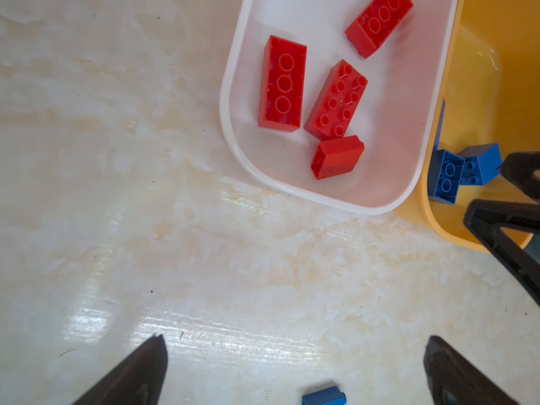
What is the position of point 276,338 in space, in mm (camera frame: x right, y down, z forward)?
(7, 117, 251)

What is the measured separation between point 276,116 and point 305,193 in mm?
70

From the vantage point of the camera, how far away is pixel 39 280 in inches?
7.94

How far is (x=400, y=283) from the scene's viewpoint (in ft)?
0.938

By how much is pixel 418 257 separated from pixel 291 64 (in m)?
0.236

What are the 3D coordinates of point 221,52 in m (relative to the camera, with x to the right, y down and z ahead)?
(-0.039, -0.116, 0.223)

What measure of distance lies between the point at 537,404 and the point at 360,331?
35.0 centimetres

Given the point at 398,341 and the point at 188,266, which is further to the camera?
the point at 398,341

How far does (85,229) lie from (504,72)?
1.516ft

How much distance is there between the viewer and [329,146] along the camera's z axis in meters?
0.219

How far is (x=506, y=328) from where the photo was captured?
1.111ft

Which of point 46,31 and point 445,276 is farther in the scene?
point 445,276

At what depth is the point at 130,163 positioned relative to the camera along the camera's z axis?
0.212 m

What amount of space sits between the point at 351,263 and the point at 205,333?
148 millimetres

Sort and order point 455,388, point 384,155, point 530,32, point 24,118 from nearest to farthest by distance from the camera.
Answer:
1. point 455,388
2. point 24,118
3. point 384,155
4. point 530,32

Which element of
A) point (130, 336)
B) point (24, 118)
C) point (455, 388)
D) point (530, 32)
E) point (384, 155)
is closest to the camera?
point (455, 388)

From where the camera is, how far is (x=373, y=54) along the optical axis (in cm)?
25.7

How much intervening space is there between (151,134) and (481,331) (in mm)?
435

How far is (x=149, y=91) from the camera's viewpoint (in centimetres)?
21.1

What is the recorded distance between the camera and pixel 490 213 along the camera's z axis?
0.119m

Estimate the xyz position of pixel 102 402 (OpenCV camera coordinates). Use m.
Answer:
(-0.040, 0.046, 0.071)

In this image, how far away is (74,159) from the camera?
0.665 ft

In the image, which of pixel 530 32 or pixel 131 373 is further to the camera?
pixel 530 32
